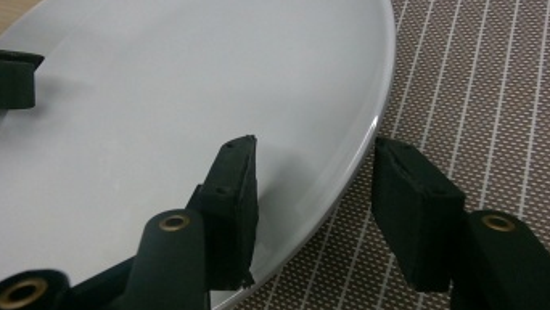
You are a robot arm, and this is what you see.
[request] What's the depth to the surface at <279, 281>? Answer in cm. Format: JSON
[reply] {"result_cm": 13.9}
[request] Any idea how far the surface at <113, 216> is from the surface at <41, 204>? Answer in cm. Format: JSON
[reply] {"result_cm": 4.5}
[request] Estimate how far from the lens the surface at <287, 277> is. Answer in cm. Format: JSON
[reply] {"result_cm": 13.9}
